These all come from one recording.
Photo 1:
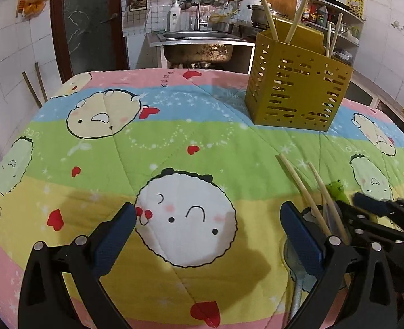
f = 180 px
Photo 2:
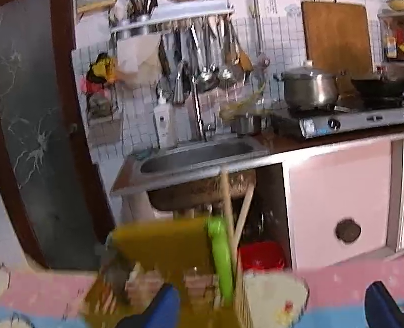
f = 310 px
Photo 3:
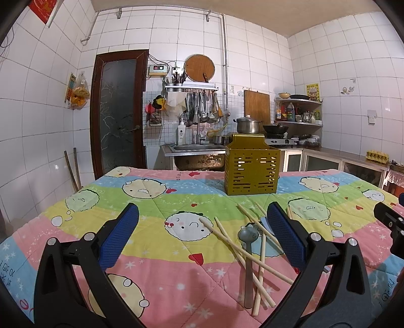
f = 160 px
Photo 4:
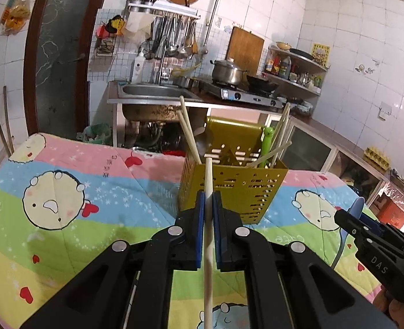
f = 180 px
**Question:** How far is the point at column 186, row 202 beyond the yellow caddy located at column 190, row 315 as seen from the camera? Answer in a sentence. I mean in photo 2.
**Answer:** From the viewpoint, the point at column 186, row 202 is farther than the yellow caddy located at column 190, row 315 by approximately 36.5 in.

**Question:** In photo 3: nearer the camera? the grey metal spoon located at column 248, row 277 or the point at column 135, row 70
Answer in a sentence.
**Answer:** Looking at the grey metal spoon located at column 248, row 277 and the point at column 135, row 70, what sits nearer the lens is the grey metal spoon located at column 248, row 277.

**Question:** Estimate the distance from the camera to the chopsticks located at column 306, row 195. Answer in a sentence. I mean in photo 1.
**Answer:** Relative to the camera, the chopsticks located at column 306, row 195 sit at a depth of 6.5 in.

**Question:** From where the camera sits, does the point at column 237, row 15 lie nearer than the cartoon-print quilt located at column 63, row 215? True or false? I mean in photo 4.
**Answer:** false

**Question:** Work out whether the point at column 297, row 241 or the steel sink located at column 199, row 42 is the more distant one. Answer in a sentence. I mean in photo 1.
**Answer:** Of the point at column 297, row 241 and the steel sink located at column 199, row 42, the more remote from the camera is the steel sink located at column 199, row 42.

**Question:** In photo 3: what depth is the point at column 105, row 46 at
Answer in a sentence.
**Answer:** Looking through the camera, the point at column 105, row 46 is about 47.3 in away.

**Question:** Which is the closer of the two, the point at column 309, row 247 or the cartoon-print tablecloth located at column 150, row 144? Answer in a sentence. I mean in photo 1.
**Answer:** From the camera's viewpoint, the closer of the point at column 309, row 247 and the cartoon-print tablecloth located at column 150, row 144 is the point at column 309, row 247.

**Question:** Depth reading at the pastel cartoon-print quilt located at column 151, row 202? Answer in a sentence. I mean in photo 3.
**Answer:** Looking through the camera, the pastel cartoon-print quilt located at column 151, row 202 is about 14.3 in away.

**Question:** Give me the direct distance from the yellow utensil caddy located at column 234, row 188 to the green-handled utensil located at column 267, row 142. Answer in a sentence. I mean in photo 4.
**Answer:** The straight-line distance between the yellow utensil caddy located at column 234, row 188 and the green-handled utensil located at column 267, row 142 is 4.3 in.

